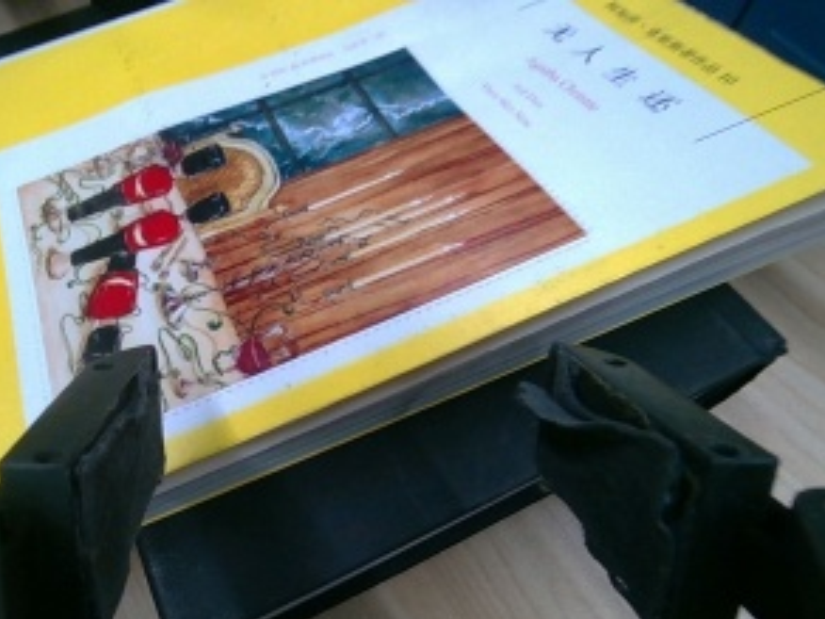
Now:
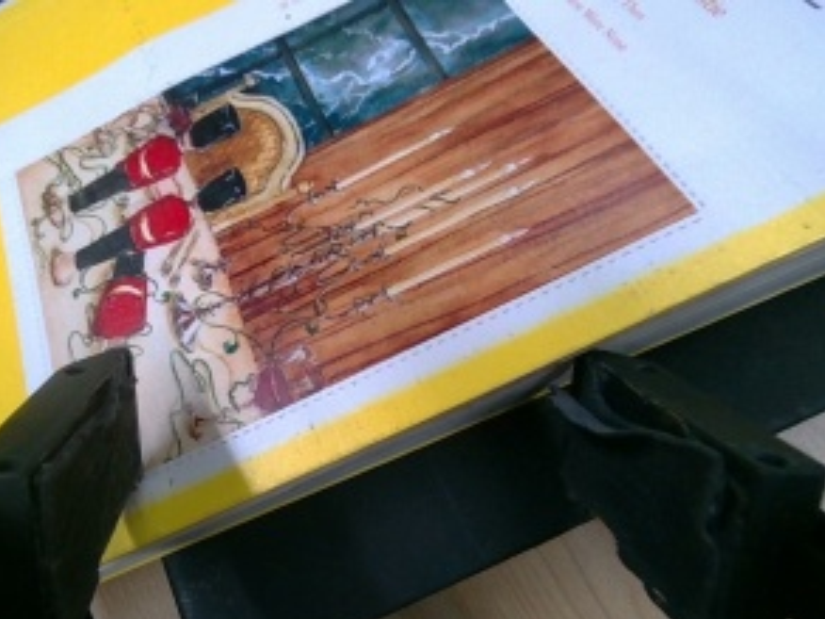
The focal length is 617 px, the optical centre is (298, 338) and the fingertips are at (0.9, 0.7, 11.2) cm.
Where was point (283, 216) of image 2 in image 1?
[263, 228]
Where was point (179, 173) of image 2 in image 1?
[170, 194]
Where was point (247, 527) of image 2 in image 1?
[217, 501]
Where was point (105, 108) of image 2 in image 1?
[105, 141]
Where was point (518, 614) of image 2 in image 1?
[454, 608]
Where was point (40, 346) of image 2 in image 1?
[33, 326]
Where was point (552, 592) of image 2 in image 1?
[483, 586]
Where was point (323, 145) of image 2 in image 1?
[296, 178]
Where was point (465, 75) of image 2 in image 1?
[411, 135]
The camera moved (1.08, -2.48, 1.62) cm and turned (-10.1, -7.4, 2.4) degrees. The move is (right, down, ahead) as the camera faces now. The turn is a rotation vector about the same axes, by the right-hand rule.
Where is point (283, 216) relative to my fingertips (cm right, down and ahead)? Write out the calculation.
In image 1: (263, 228)
Lens distortion: small
Corrected for the turn = (263, 228) rotated by (10.1, 7.4, -2.4) degrees = (336, 111)
Parallax in y = 111 − 216 = -105 px
Pixels from centre = 111 − 338 = -227 px
Depth = (focal length × move down − pixels from centre × move ahead) ÷ parallax = (617 × (-2.48) − (-227) × 1.62) ÷ (-105) = (-1530.16 − (-367.74)) ÷ (-105) = -1162.42 ÷ (-105) = 11.1 cm
Right of the camera = (x − centre x) × depth ÷ focal length = (283 − 298) × 11.1 ÷ 617 = -0.3 cm
Down from the camera = (y − centre y) × depth ÷ focal length = (216 − 338) × 11.1 ÷ 617 = -2.2 cm
From the fingertips = (right, down, depth) − fingertips = (-0.3, -2.2, 11.1) − (0.9, 0.7, 11.2) = (-1.2, -2.9, -0.1) cm
Would the fingertips close on that exact spot? no
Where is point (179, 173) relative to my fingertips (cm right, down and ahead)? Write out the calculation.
In image 1: (170, 194)
Lens distortion: small
Corrected for the turn = (170, 194) rotated by (10.1, 7.4, -2.4) degrees = (238, 81)
Parallax in y = 81 − 173 = -92 px
Pixels from centre = 81 − 338 = -257 px
Depth = (focal length × move down − pixels from centre × move ahead) ÷ parallax = (617 × (-2.48) − (-257) × 1.62) ÷ (-92) = (-1530.16 − (-416.34)) ÷ (-92) = -1113.82 ÷ (-92) = 12.1 cm
Right of the camera = (x − centre x) × depth ÷ focal length = (179 − 298) × 12.1 ÷ 617 = -2.3 cm
Down from the camera = (y − centre y) × depth ÷ focal length = (173 − 338) × 12.1 ÷ 617 = -3.2 cm
From the fingertips = (right, down, depth) − fingertips = (-2.3, -3.2, 12.1) − (0.9, 0.7, 11.2) = (-3.2, -3.9, 0.9) cm
Would the fingertips close on that exact spot? no
